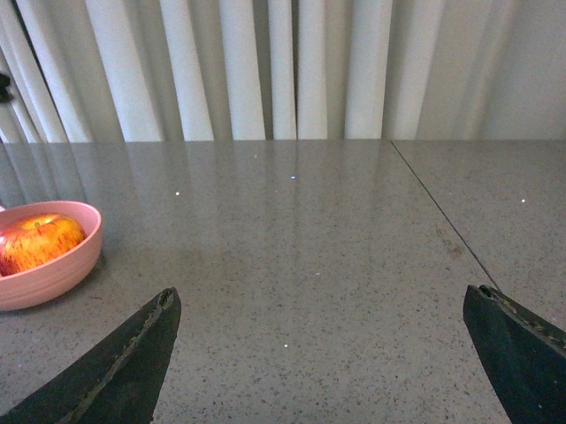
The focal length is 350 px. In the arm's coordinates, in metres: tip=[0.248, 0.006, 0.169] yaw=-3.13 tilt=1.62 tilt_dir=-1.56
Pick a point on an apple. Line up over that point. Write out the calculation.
Apple: pixel (36, 238)
Where the gripper would land: below the picture
Offset right in the picture ≈ -0.214 m
Offset up in the picture ≈ 0.166 m
Picture right, in the arm's axes = (cos(yaw), sin(yaw)) = (cos(-3.13), sin(-3.13)) = (-1.000, -0.012)
Picture up, in the arm's axes = (-sin(yaw), cos(yaw)) = (0.012, -1.000)
Move = offset right × picture right + offset up × picture up = -0.214 × (-1.000, -0.012) + 0.166 × (0.012, -1.000) = (0.216, -0.163) m
New position = tip + move = (0.248, 0.006) + (0.216, -0.163) = (0.464, -0.157) m
Length of the move = √(0.216² + (-0.163)²) = 0.271 m
Lined up already (within 0.02 m)? 0.271 ≥ 0.02, so no
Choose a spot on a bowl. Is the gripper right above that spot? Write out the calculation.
Bowl: pixel (26, 289)
Where the gripper would land: below the picture
Offset right in the picture ≈ -0.201 m
Offset up in the picture ≈ 0.124 m
Picture right, in the arm's axes = (cos(yaw), sin(yaw)) = (cos(-3.13), sin(-3.13)) = (-1.000, -0.012)
Picture up, in the arm's axes = (-sin(yaw), cos(yaw)) = (0.012, -1.000)
Move = offset right × picture right + offset up × picture up = -0.201 × (-1.000, -0.012) + 0.124 × (0.012, -1.000) = (0.202, -0.122) m
New position = tip + move = (0.248, 0.006) + (0.202, -0.122) = (0.450, -0.116) m
Length of the move = √(0.202² + (-0.122)²) = 0.236 m
Lined up (within 0.02 m)? 0.236 ≥ 0.02, so no
